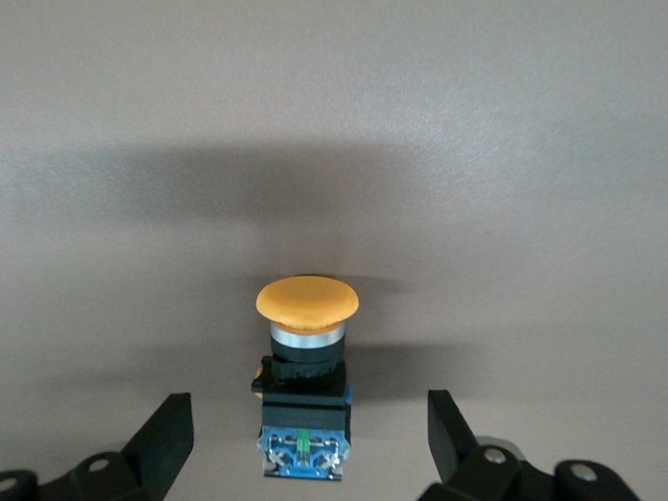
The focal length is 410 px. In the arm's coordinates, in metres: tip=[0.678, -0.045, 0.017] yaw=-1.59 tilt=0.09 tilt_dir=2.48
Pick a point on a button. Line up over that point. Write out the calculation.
Button: at (305, 360)
Spot straight below the gripper: (309, 399)
Error right in the picture ~ 0.000 m
Error up in the picture ~ 0.021 m
Picture right, in the arm's axes = (cos(yaw), sin(yaw)) = (cos(-1.59), sin(-1.59)) = (-0.019, -1.000)
Picture up, in the arm's axes = (-sin(yaw), cos(yaw)) = (1.000, -0.019)
Move = error right * picture right + error up * picture up = 0.000 * (-0.019, -1.000) + 0.021 * (1.000, -0.019) = (0.021, 0.000) m
Target = tip + move = (0.678, -0.045) + (0.021, 0.000) = (0.699, -0.045) m
Length of the move = sqrt(0.021**2 + 0.000**2) = 0.021 m
Lined up to begin with (within 0.02 m)? 0.021 >= 0.02, so no
